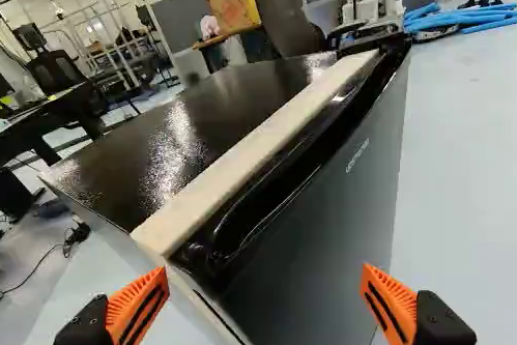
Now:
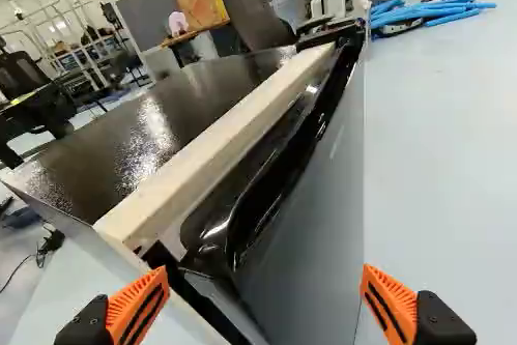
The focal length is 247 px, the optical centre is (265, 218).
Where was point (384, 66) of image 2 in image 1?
[416, 73]
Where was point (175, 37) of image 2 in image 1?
[206, 40]
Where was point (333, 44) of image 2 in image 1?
[375, 51]
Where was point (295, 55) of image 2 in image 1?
[335, 62]
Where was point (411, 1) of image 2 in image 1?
[447, 7]
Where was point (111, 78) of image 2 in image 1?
[142, 78]
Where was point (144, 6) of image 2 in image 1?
[177, 9]
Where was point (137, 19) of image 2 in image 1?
[170, 21]
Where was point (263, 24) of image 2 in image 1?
[294, 28]
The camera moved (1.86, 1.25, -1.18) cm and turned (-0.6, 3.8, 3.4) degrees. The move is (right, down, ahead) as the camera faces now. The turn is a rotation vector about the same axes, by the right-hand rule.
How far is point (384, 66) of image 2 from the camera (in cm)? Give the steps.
Match in image 1: (416, 73)
Lens distortion: small
Without the rotation = (416, 73) rotated by (0.6, -3.8, -3.4) degrees = (387, 67)
Parallax in x = 387 - 384 = 3 px, too small to triangulate
Depth by eye ~ 237.4 cm
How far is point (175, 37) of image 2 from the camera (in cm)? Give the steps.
Match in image 1: (206, 40)
Lens distortion: small
Without the rotation = (206, 40) rotated by (0.6, -3.8, -3.4) degrees = (177, 37)
Parallax in x = 177 - 175 = 2 px, too small to triangulate
Depth by eye ~ 253.6 cm
